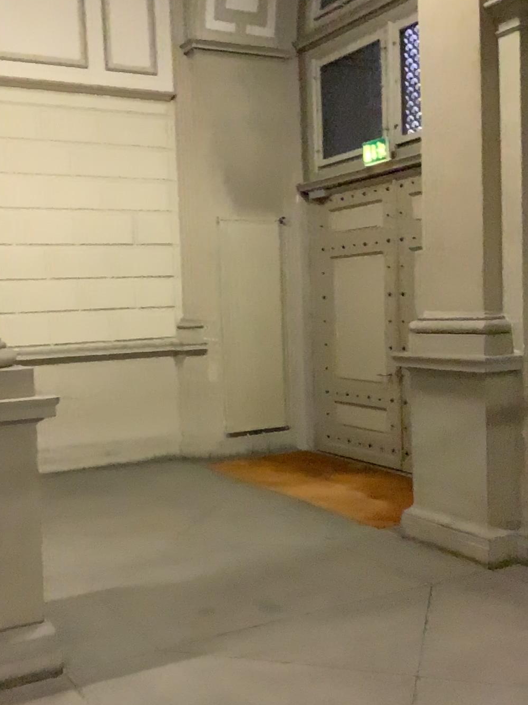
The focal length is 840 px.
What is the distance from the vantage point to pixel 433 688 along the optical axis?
3.68 m

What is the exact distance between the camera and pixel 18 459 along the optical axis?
384 centimetres

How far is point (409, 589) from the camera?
4.89 m

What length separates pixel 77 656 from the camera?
13.2ft

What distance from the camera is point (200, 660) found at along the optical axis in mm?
3971

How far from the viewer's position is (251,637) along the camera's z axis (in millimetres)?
4239

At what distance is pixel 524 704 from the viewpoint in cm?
354

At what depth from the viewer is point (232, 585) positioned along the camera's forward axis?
16.3 ft
